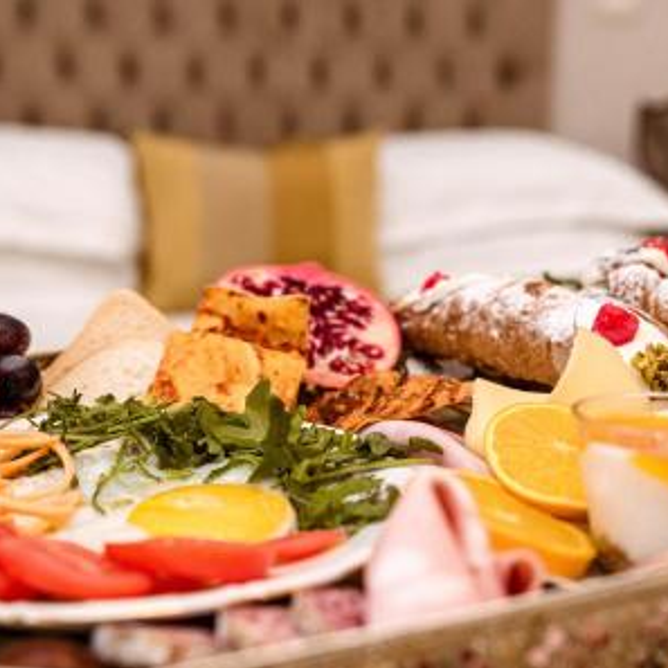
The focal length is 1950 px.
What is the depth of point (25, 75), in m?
3.536
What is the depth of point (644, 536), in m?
1.586
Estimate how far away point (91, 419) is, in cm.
183.0
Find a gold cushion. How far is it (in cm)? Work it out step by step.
Location: (253, 210)
Edge pixels: (147, 219), (374, 199)
Size in the image = sqrt((374 - 147)^2 + (219 - 199)^2) = 228 px
Physical size ≈ 38.7 cm
Depth = focal length * physical size / size in the image = 1950 * 38.7 / 228 = 331.0 cm
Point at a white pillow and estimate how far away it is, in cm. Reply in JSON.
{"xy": [509, 187], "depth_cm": 339.8}
